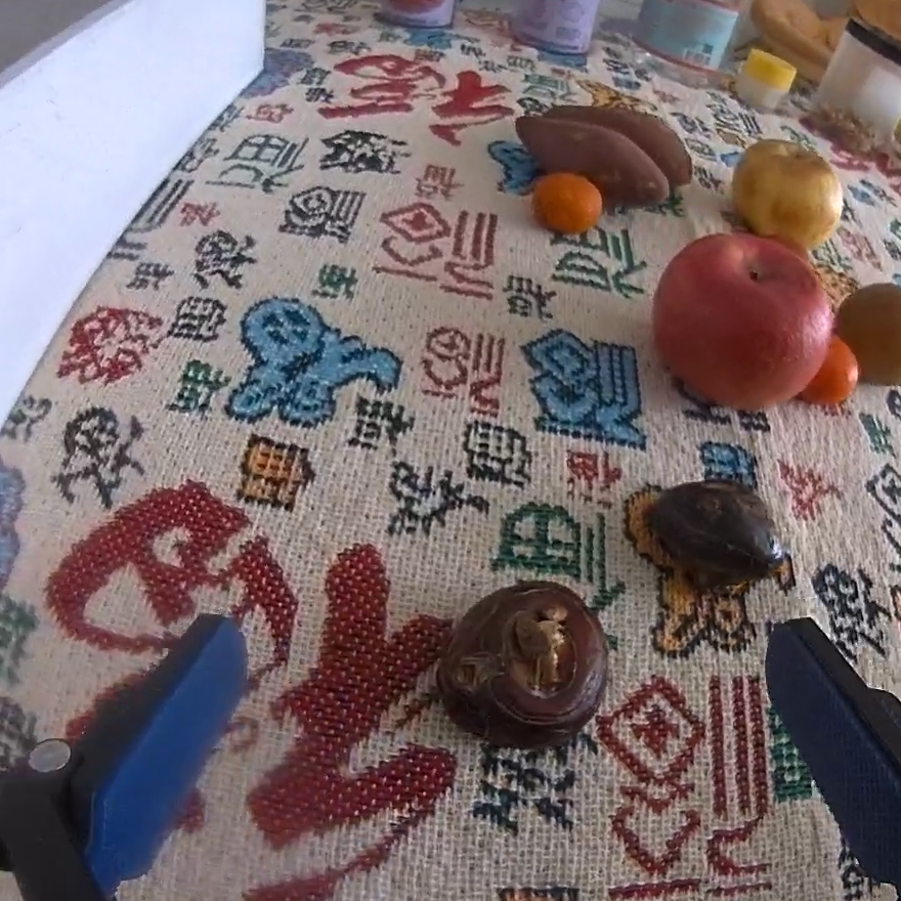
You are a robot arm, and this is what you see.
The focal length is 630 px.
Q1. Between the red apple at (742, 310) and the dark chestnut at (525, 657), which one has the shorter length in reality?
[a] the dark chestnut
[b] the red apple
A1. a

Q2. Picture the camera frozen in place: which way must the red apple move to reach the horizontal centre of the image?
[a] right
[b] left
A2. b

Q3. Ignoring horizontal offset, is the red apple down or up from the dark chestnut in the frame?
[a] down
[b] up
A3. b

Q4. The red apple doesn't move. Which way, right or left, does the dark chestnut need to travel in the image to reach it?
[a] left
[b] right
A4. b

